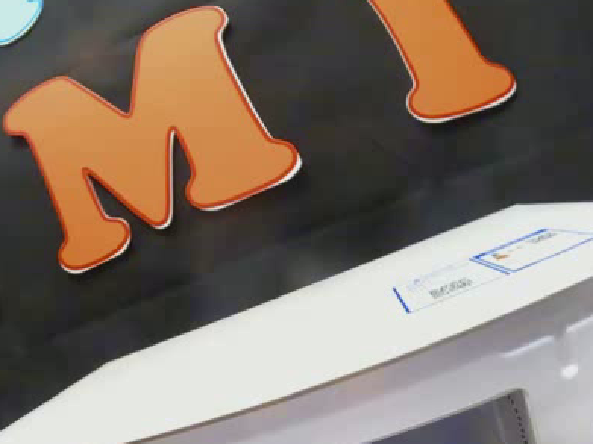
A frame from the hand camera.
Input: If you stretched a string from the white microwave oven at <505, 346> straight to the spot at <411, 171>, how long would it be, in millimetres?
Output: 446 mm
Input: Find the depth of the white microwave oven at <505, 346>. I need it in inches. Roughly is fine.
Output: 5 in
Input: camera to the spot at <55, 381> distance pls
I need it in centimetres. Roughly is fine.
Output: 59 cm
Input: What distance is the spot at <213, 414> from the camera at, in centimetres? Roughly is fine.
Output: 14 cm
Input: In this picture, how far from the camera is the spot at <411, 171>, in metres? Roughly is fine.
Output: 0.56 m
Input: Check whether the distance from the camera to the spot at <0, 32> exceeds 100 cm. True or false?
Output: false
